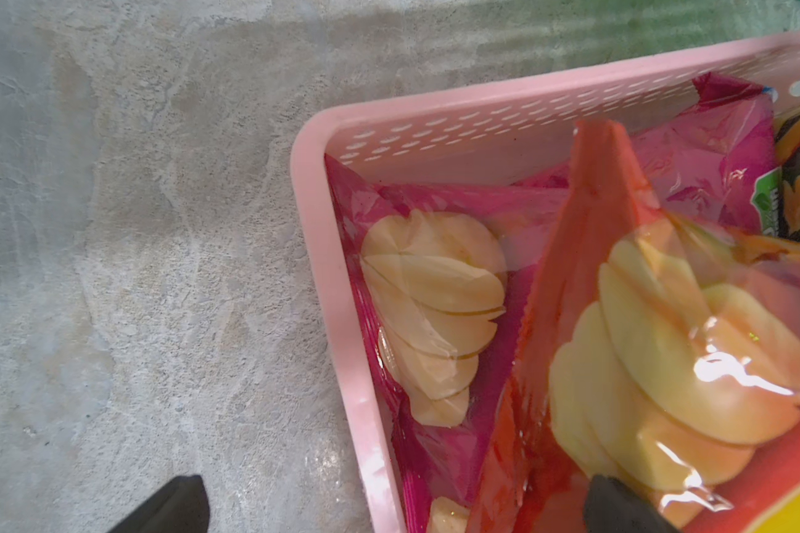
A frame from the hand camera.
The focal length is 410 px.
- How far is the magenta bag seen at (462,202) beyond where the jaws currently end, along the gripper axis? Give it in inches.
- About 3.2 in.
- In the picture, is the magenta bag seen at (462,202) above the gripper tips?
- Yes.
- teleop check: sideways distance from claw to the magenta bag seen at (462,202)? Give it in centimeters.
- 2.3 cm right.
